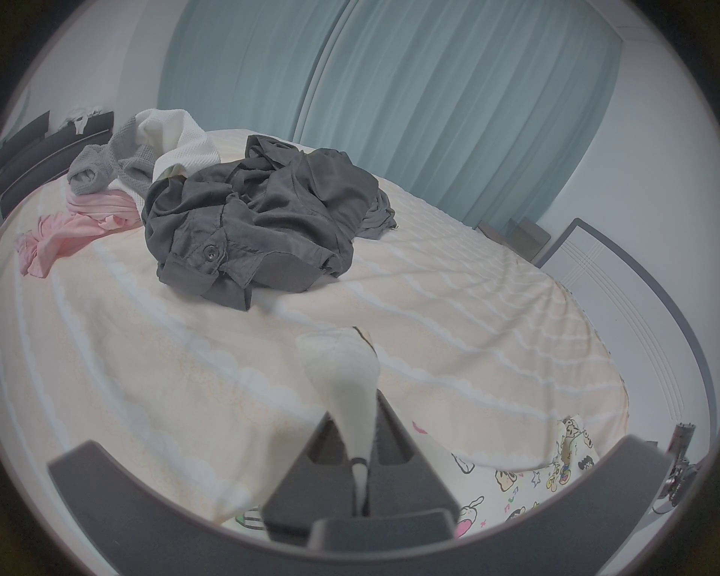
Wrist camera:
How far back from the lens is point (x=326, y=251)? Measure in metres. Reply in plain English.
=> Seen from the camera, point (x=326, y=251) lies at a depth of 0.20 metres.
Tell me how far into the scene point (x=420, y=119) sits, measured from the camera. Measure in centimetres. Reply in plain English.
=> In camera coordinates, point (x=420, y=119) has a depth of 86 centimetres.
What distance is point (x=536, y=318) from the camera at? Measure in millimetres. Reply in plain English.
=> The range from the camera to point (x=536, y=318) is 390 millimetres.
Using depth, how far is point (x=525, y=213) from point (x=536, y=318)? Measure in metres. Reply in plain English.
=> The estimated distance from point (x=536, y=318) to point (x=525, y=213) is 1.20 metres.
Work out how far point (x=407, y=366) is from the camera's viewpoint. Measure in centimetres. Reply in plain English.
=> From the lens, point (x=407, y=366) is about 19 centimetres away.
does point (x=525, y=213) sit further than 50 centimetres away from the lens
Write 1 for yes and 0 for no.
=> 1
